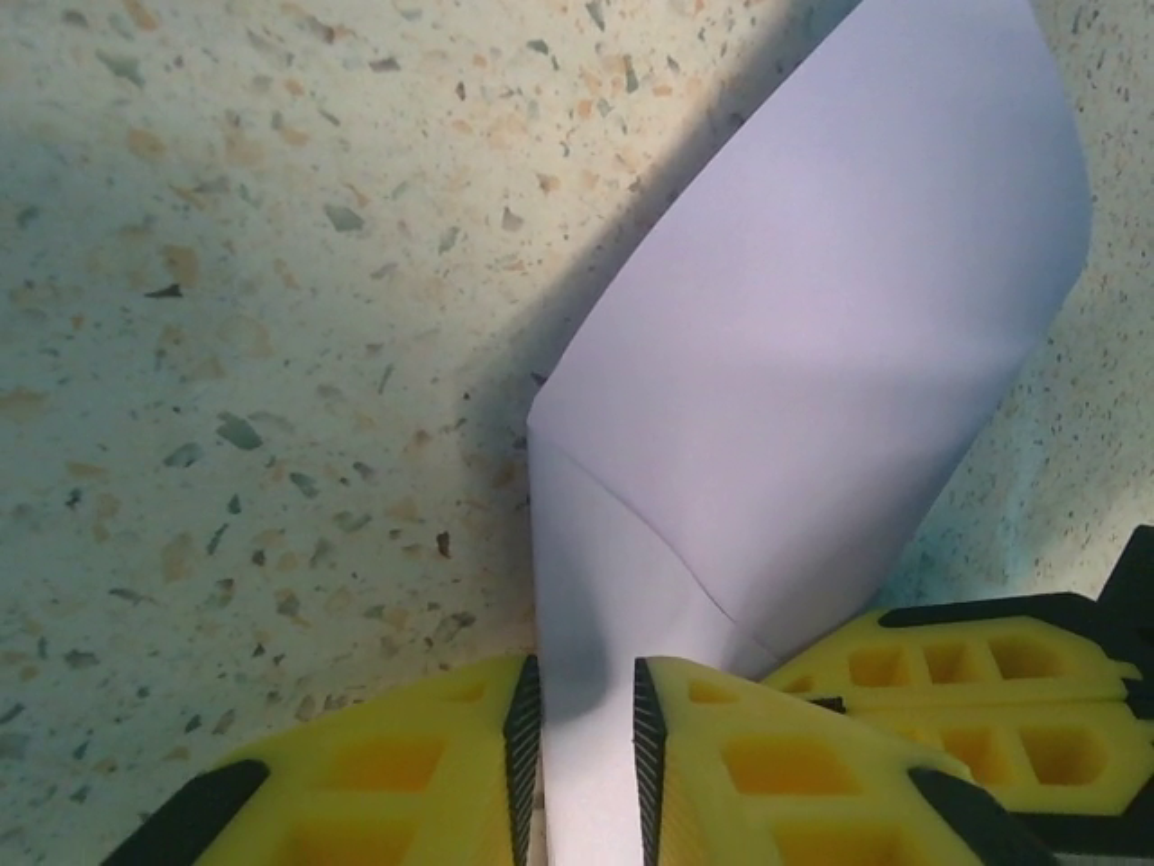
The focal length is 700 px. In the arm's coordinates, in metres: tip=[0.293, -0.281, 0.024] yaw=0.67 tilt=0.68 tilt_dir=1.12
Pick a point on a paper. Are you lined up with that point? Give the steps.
Paper: at (751, 423)
Going straight down, the gripper lands at: (542, 655)
Offset right in the image ≈ 0.042 m
Offset up in the image ≈ 0.030 m
Image right, in the arm's axes = (cos(yaw), sin(yaw)) = (cos(0.67), sin(0.67)) = (0.784, 0.621)
Image up, in the arm's axes = (-sin(yaw), cos(yaw)) = (-0.621, 0.784)
Move = offset right × image right + offset up × image up = 0.042 × (0.784, 0.621) + 0.030 × (-0.621, 0.784) = (0.014, 0.050) m
Target = tip + move = (0.293, -0.281) + (0.014, 0.050) = (0.307, -0.231) m
Length of the move = √(0.014² + 0.050²) = 0.052 m
Lined up (within 0.02 m)? 0.052 ≥ 0.02, so no
